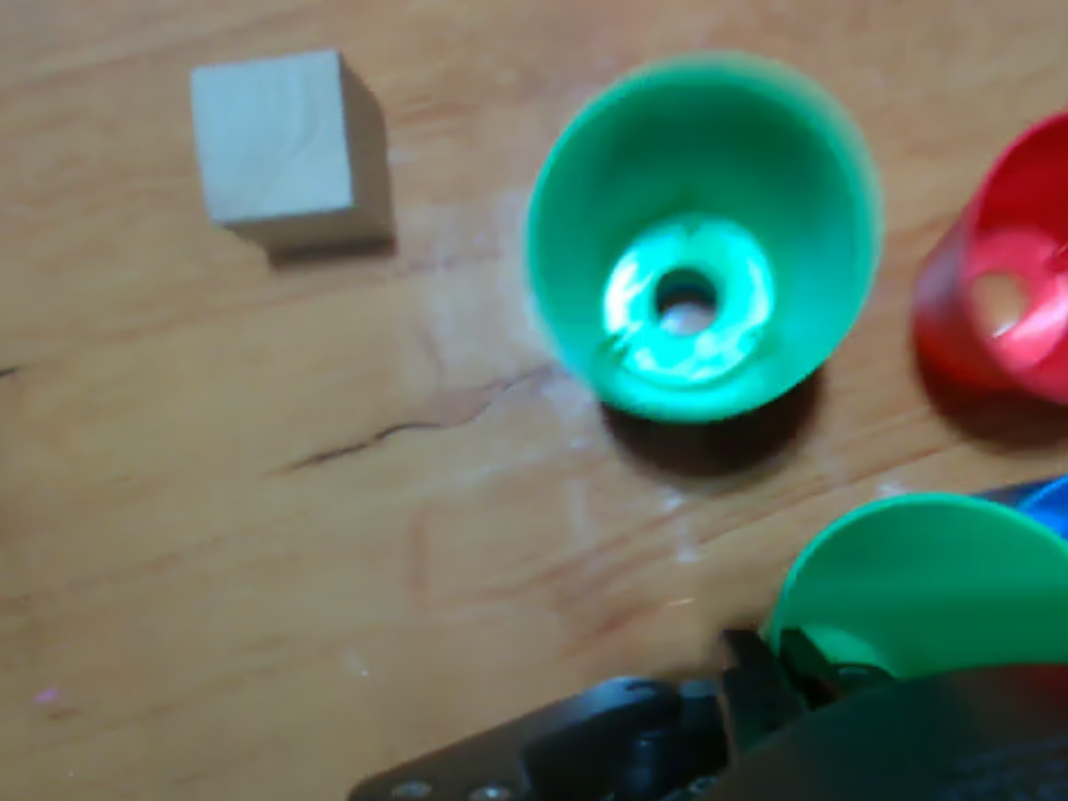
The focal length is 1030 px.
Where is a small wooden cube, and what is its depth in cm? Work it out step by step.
Pixel: (286, 110)
Edges: (281, 58), (304, 248)
Size in the image = √((304 − 281)² + (248 − 58)²) = 191 px
True size ≈ 6.4 cm
Distance = focal length × true size / size in the image = 1030 × 6.4 / 191 = 34.5 cm
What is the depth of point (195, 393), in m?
0.378
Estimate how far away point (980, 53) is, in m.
0.359
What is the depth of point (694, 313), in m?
0.341
